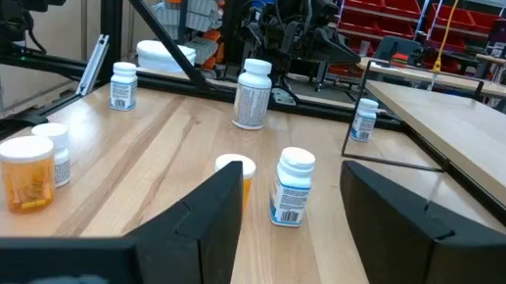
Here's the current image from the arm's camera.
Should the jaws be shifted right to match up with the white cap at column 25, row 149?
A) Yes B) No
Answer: B) No
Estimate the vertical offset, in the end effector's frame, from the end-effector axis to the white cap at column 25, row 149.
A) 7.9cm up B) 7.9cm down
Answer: B) 7.9cm down
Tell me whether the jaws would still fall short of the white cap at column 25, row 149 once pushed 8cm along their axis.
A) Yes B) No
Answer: A) Yes
